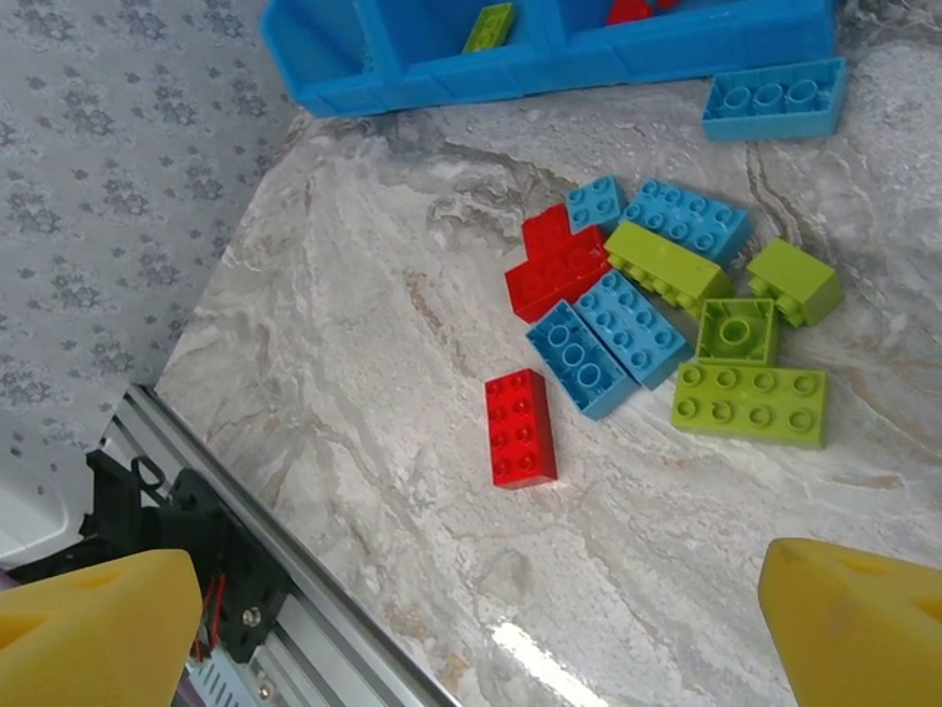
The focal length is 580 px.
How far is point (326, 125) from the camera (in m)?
0.614
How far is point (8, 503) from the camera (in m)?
0.317
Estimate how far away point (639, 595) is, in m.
0.277
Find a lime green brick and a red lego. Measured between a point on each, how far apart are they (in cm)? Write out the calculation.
Lime green brick: pixel (733, 401), depth ≈ 26.3 cm
Red lego: pixel (515, 398), depth ≈ 33.5 cm
Offset across the image ≈ 9.5 cm
Depth offset = 33.5 − 26.3 = 7.2 cm
Distance = √(offset across the image² + depth offset²) = √(9.5² + 7.2²) = 11.9 cm
